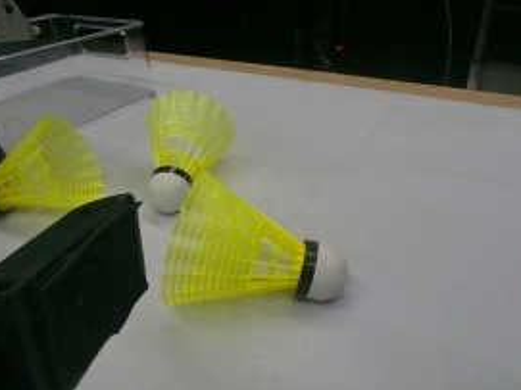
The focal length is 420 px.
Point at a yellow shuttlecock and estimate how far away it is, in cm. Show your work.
Pixel: (187, 118)
Edges: (151, 151), (223, 152)
Size in the image = sqrt((223 - 151)^2 + (152 - 151)^2) = 72 px
True size ≈ 4.8 cm
Distance from the camera = focal length * true size / size in the image = 420 * 4.8 / 72 = 28.0 cm
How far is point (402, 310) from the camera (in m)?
0.199
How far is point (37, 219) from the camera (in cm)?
26.8
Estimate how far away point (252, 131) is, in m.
0.375
